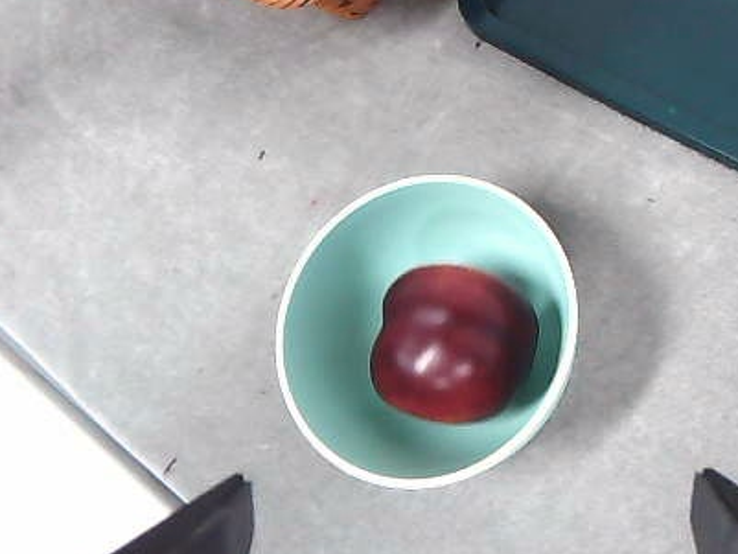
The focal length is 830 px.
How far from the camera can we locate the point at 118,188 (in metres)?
0.468

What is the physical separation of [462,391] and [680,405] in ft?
0.290

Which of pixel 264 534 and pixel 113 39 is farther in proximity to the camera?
pixel 113 39

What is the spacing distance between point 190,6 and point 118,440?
24.3 centimetres

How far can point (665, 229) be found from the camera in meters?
0.336

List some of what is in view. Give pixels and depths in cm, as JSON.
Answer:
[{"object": "bowl", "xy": [324, 323], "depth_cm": 35.4}]

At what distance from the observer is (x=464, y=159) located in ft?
1.271

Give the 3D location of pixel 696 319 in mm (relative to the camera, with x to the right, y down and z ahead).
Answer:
(131, 17, 320)

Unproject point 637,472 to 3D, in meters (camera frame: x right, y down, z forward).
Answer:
(0.104, 0.076, 0.312)

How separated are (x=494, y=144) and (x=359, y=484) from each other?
0.544 ft

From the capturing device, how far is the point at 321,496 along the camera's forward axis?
1.201ft

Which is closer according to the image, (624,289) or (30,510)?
(624,289)

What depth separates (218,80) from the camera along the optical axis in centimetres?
46.3

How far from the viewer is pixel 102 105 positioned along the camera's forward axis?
493 millimetres

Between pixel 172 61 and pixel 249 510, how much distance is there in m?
0.399

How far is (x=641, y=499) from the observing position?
12.13 inches

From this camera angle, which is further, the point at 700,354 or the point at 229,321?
the point at 229,321

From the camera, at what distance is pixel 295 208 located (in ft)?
1.371
